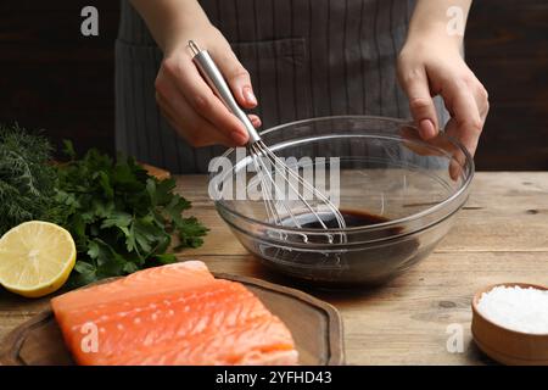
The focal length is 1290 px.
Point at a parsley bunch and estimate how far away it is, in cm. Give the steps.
Pixel: (119, 216)
Endpoints: (57, 180), (196, 246)
Apparent size = sqrt((196 - 57)**2 + (246 - 180)**2) = 154 px
Real size ~ 14.6 cm
Distance from the camera = focal length * real size / apparent size = 1290 * 14.6 / 154 = 122.3 cm
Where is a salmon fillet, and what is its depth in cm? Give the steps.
Pixel: (171, 322)
Endpoints: (54, 312), (288, 329)
Apparent size = sqrt((288 - 54)**2 + (329 - 312)**2) = 235 px
Real size ~ 19.0 cm
Distance from the camera = focal length * real size / apparent size = 1290 * 19.0 / 235 = 104.3 cm
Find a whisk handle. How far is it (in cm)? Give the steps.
Pixel: (221, 87)
Endpoints: (189, 42), (257, 140)
Apparent size = sqrt((257 - 189)**2 + (140 - 42)**2) = 119 px
Real size ~ 10.8 cm
Distance from the camera = focal length * real size / apparent size = 1290 * 10.8 / 119 = 117.1 cm
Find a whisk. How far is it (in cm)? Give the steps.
Pixel: (269, 162)
Endpoints: (189, 43), (330, 240)
Apparent size = sqrt((330 - 189)**2 + (240 - 43)**2) = 242 px
Real size ~ 22.5 cm
Distance from the camera = focal length * real size / apparent size = 1290 * 22.5 / 242 = 119.9 cm
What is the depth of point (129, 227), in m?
1.21
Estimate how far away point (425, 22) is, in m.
1.26
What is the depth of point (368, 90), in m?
1.41
